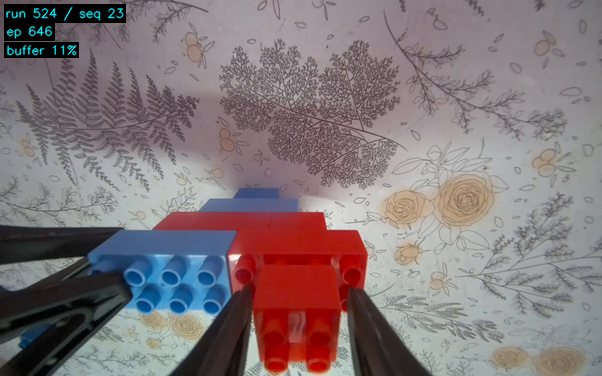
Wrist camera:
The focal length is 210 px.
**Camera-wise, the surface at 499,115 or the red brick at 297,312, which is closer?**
The red brick at 297,312.

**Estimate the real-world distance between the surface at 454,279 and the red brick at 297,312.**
Approx. 16.2 centimeters.

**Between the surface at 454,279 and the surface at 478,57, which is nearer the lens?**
The surface at 478,57.

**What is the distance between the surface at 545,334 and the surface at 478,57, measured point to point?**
Approx. 22.2 centimeters.

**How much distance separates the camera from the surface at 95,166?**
Approx. 17.8 centimeters.

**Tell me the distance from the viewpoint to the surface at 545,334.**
Approx. 17.9 centimeters.

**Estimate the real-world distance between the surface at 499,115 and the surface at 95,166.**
Approx. 30.2 centimeters.

